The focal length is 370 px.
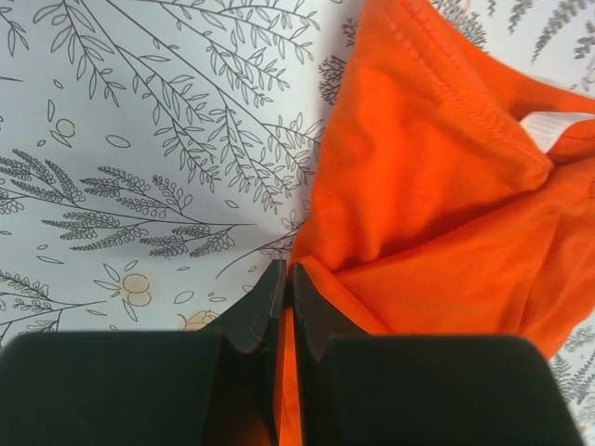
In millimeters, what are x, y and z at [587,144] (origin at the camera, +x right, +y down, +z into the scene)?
(136, -38, 166)

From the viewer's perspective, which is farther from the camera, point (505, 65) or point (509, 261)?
point (509, 261)

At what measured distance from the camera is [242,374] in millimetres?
46

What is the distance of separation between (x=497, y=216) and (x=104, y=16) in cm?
16.7

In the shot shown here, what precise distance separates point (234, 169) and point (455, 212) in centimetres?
9.9

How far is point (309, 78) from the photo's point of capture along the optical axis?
0.436 ft

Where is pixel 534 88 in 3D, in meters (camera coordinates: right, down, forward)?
(0.104, -0.059, 0.153)

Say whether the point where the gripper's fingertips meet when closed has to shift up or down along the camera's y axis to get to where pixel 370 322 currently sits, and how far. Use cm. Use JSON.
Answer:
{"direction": "down", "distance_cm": 2.6}

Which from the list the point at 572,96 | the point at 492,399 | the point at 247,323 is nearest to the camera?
the point at 492,399

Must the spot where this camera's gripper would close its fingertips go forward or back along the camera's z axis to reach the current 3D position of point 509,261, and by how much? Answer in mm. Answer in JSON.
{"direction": "forward", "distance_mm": 32}

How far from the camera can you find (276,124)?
138 mm

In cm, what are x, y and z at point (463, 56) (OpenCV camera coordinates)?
(5.7, -5.6, 11.8)

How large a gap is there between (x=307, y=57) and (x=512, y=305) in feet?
0.56

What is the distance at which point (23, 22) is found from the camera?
0.349 feet

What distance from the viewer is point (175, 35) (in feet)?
0.38

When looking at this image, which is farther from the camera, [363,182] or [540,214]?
[540,214]

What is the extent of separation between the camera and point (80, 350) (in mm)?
33

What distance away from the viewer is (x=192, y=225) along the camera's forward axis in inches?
5.87

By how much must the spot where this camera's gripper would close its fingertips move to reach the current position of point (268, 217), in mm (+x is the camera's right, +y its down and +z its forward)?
(-8, -22, 6)

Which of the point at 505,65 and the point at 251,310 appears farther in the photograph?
the point at 505,65

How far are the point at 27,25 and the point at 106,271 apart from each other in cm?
8.9

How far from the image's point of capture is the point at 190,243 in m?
0.15

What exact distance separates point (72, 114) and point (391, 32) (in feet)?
0.35

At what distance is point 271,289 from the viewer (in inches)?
4.27

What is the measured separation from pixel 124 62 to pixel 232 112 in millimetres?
38

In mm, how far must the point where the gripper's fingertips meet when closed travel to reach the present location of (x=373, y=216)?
42

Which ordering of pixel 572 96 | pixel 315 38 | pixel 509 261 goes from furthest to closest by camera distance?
1. pixel 509 261
2. pixel 572 96
3. pixel 315 38
